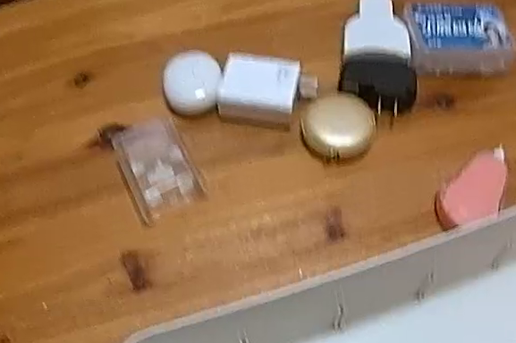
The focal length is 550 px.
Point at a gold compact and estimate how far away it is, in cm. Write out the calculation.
Pixel: (337, 128)
Edge pixels: (299, 137), (376, 118)
Size in the image = sqrt((376 - 299)^2 + (137 - 118)^2) = 79 px
Physical size: about 5.7 cm
Depth = focal length * physical size / size in the image = 550 * 5.7 / 79 = 39.7 cm
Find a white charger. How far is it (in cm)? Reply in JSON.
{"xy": [264, 90], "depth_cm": 38.4}
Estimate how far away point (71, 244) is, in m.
0.349
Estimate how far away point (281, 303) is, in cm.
26.8
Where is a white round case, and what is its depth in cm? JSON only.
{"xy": [192, 81], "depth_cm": 39.0}
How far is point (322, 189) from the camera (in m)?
0.383
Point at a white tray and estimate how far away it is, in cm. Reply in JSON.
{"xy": [393, 278], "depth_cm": 29.8}
